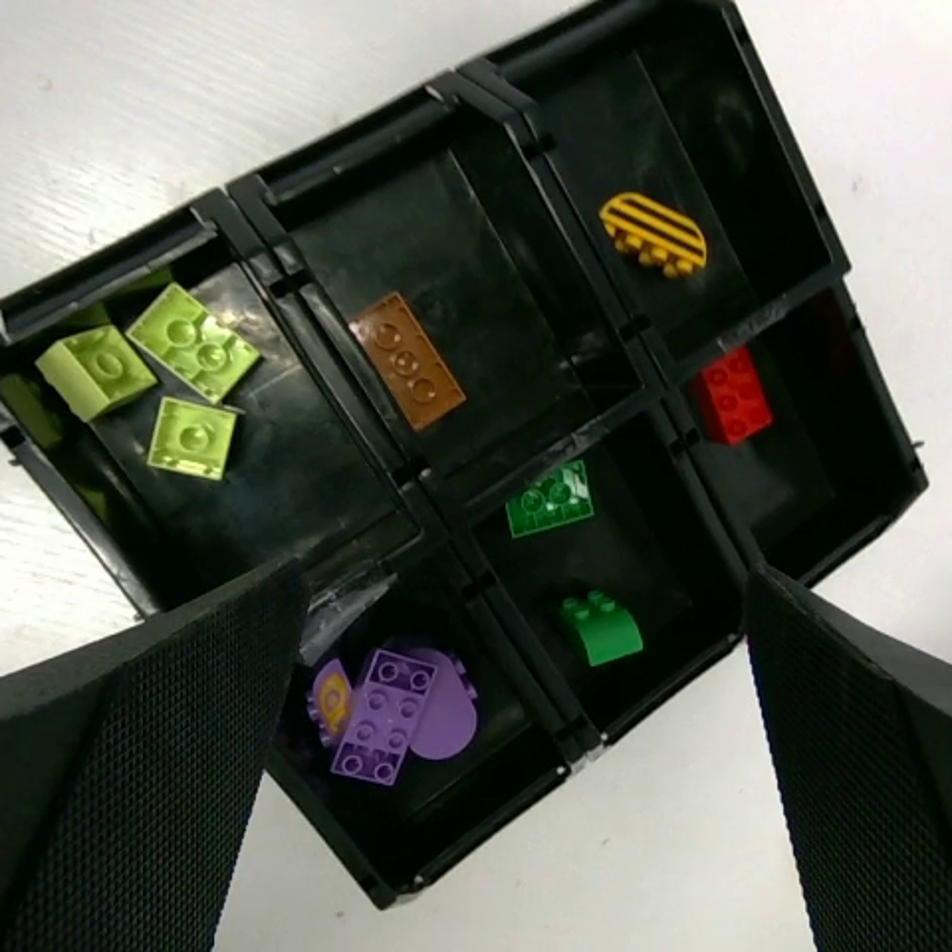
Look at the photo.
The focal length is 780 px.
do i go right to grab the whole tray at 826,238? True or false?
True

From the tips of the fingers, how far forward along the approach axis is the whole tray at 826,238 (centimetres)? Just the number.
25.7

